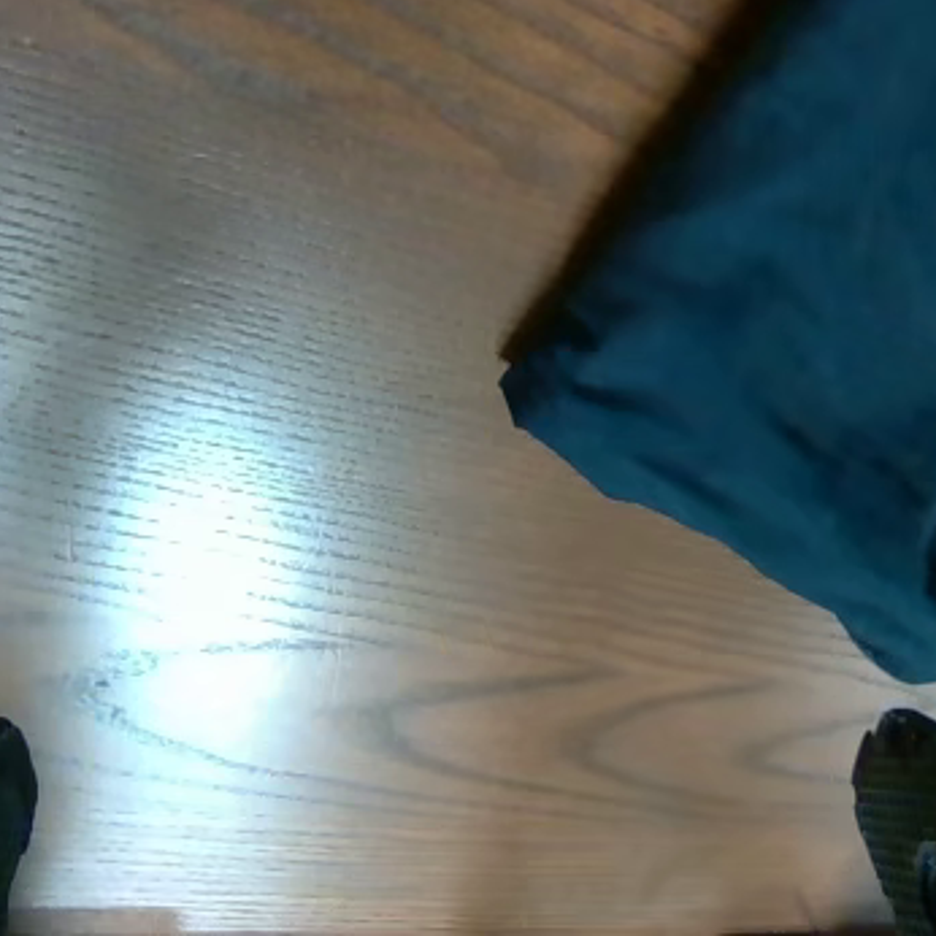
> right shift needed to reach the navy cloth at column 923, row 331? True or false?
true
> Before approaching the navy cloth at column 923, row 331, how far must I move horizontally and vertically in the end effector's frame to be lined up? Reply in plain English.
You'd move 16.7 cm right and 2.5 cm down.
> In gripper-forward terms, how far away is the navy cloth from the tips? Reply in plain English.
About 22.3 cm along the axis.
